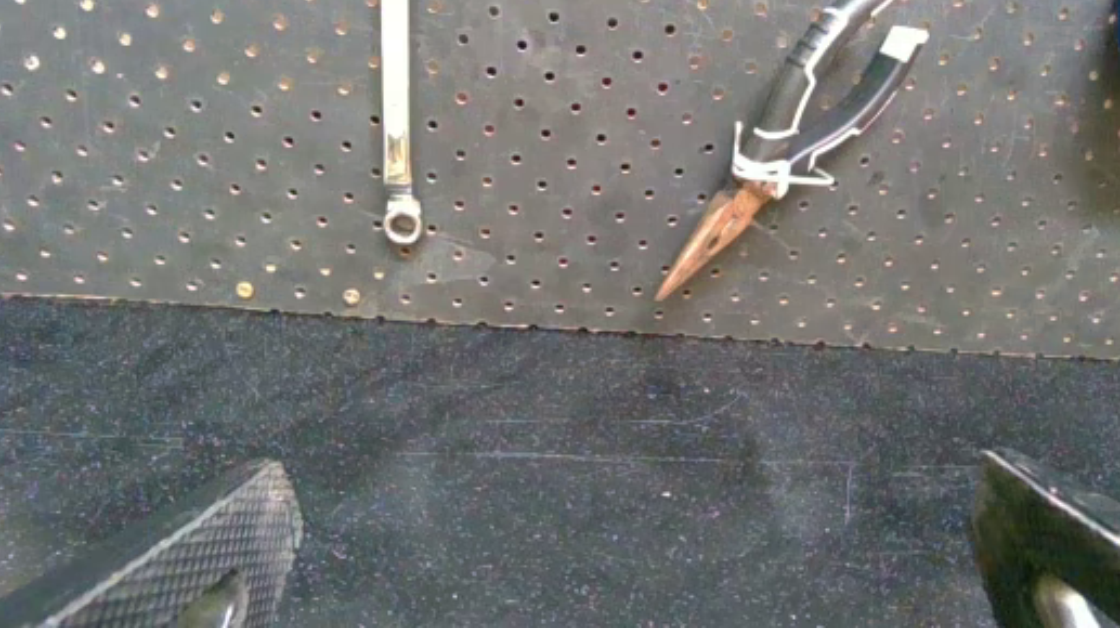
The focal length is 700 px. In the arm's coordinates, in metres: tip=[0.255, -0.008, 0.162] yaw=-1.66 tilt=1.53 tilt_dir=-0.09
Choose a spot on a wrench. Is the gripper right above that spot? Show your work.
Wrench: pixel (397, 44)
Spot straight below the gripper: below the picture
Error right in the picture ≈ -0.103 m
Error up in the picture ≈ 0.242 m
Picture right, in the arm's axes = (cos(yaw), sin(yaw)) = (cos(-1.66), sin(-1.66)) = (-0.089, -0.996)
Picture up, in the arm's axes = (-sin(yaw), cos(yaw)) = (0.996, -0.089)
Move = error right × picture right + error up × picture up = -0.103 × (-0.089, -0.996) + 0.242 × (0.996, -0.089) = (0.250, 0.081) m
Target = tip + move = (0.255, -0.008) + (0.250, 0.081) = (0.505, 0.073) m
Distance to move = √(0.250² + 0.081²) = 0.263 m
Lined up (within 0.02 m)? 0.263 ≥ 0.02, so no
